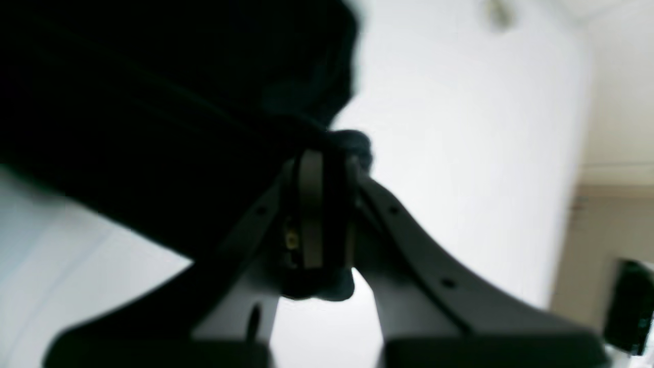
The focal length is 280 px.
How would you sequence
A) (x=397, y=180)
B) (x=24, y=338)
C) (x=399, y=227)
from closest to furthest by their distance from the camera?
(x=399, y=227) < (x=24, y=338) < (x=397, y=180)

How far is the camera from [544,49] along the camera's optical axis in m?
0.438

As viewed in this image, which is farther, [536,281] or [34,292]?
[536,281]

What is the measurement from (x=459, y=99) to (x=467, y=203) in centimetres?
13.5

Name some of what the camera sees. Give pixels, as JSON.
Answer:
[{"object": "t-shirt", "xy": [154, 102]}]

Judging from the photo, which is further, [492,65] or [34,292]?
[492,65]

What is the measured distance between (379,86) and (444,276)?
0.953 feet

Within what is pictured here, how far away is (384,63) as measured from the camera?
1.048ft

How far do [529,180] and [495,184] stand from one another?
0.076 m

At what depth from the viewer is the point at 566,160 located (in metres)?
0.456

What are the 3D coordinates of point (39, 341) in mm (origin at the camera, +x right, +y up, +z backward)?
(-213, -116, -202)

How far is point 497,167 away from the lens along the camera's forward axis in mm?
388

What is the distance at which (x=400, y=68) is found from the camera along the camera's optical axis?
0.328m

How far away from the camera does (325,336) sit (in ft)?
0.945

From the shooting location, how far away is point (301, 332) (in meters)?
0.278

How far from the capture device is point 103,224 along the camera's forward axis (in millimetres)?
215

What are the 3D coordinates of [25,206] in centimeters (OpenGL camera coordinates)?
(-21.8, -1.6, -19.8)

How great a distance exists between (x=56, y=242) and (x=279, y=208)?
22.3 centimetres
